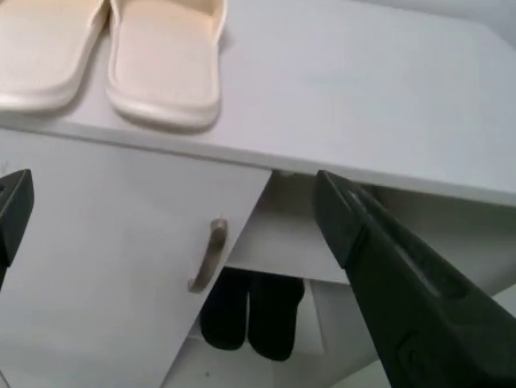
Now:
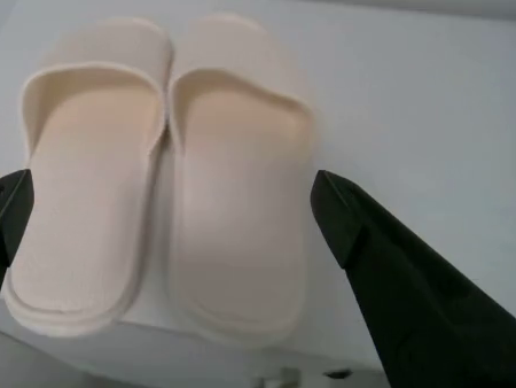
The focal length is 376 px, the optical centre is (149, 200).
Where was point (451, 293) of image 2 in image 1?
on the gripper
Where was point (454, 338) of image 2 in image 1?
on the gripper
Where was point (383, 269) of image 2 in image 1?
on the gripper
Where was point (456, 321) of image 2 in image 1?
on the gripper
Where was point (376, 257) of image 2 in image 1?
on the gripper
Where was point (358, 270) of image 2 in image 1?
on the gripper
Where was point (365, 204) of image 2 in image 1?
on the gripper
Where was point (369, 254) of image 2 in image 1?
on the gripper
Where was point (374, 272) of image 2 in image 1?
on the gripper
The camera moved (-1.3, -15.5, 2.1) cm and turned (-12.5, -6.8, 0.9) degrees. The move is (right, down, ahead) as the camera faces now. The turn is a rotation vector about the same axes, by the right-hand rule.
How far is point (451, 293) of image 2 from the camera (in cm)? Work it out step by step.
Match in image 1: it moves with the camera, so can't triangulate
Depth by eye ≈ 7.8 cm
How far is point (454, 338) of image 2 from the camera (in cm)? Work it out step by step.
Match in image 1: it moves with the camera, so can't triangulate
Depth by eye ≈ 6.7 cm
